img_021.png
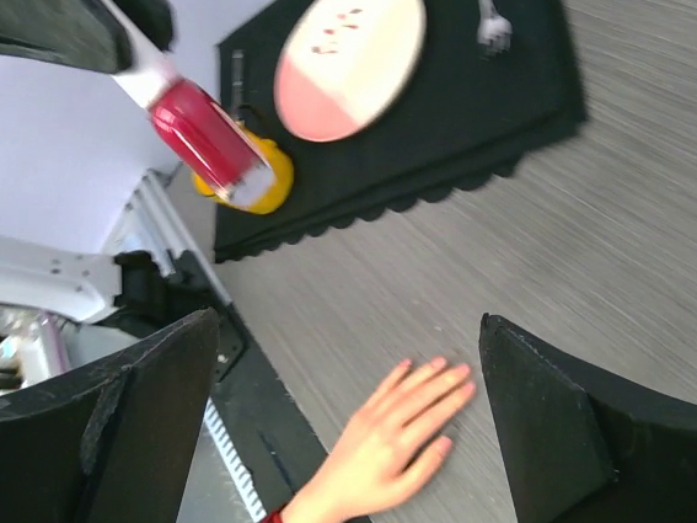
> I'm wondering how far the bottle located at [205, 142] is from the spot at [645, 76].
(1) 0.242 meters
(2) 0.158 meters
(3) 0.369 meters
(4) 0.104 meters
(3)
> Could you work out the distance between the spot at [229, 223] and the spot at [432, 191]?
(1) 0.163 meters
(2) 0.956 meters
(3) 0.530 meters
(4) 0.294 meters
(4)
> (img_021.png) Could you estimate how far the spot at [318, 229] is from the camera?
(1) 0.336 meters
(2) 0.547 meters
(2)
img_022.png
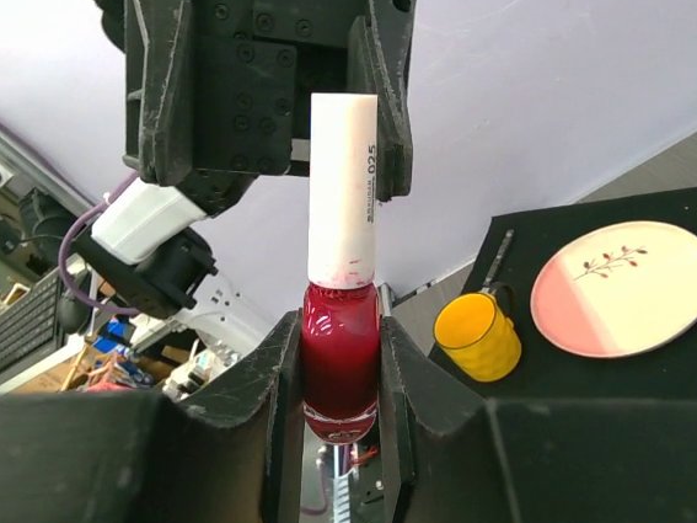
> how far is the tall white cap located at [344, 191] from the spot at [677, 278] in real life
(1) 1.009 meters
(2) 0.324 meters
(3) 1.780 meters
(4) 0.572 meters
(4)
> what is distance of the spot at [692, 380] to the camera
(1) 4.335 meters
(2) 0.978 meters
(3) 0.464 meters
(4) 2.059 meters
(3)
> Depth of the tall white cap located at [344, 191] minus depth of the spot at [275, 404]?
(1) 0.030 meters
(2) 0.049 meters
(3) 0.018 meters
(1)
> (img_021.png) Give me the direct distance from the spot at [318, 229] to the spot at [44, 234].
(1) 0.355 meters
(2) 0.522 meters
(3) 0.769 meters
(2)
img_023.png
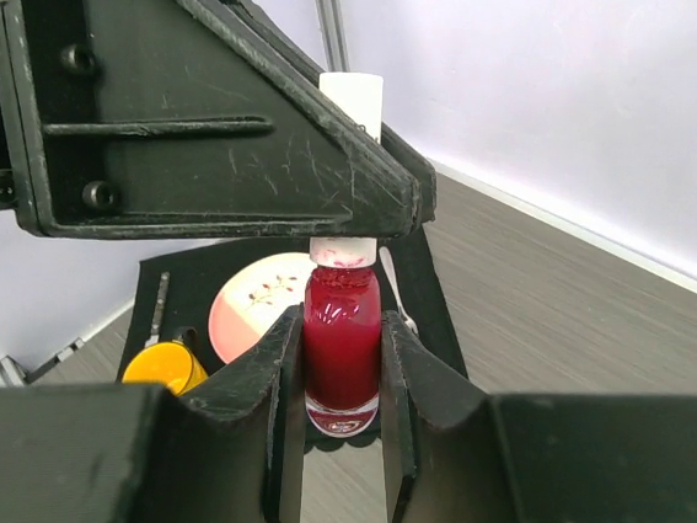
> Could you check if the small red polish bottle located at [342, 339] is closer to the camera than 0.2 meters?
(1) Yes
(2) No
(1)
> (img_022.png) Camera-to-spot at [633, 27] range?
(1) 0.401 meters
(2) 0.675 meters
(2)
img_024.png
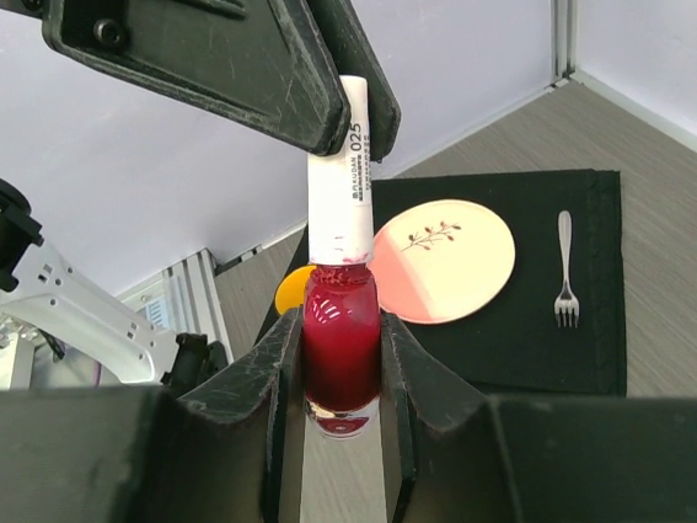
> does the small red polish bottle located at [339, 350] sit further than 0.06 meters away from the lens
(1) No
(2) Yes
(2)
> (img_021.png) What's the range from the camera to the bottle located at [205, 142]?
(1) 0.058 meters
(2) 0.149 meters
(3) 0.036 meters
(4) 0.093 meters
(2)
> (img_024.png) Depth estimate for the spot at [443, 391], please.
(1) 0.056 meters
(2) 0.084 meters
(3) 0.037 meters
(2)
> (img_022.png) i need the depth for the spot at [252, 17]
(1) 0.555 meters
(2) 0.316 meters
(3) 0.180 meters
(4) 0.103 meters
(3)
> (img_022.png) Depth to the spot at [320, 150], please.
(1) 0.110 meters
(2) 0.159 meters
(1)
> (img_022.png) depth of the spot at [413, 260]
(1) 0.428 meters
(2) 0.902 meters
(2)
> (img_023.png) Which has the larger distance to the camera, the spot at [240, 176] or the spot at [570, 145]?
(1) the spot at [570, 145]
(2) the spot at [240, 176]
(1)
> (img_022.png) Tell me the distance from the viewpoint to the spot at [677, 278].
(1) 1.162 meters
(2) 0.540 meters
(2)
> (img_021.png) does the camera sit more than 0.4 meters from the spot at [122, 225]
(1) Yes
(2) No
(1)
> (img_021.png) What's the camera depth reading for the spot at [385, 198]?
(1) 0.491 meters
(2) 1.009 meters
(1)
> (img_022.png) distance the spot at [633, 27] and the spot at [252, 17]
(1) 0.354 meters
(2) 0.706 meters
(2)
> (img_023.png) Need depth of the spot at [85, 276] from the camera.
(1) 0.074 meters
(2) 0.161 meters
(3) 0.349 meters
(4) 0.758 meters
(4)
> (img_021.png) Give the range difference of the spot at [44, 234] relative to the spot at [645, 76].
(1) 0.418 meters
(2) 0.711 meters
(1)
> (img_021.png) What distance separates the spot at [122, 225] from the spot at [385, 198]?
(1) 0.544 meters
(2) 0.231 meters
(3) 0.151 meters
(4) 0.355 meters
(1)
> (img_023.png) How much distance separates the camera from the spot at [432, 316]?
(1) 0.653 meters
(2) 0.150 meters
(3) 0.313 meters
(1)
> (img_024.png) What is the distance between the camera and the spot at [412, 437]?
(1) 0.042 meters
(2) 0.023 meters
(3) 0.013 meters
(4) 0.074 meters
(4)
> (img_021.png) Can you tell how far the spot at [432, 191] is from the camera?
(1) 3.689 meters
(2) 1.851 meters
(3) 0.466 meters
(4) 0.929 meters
(3)
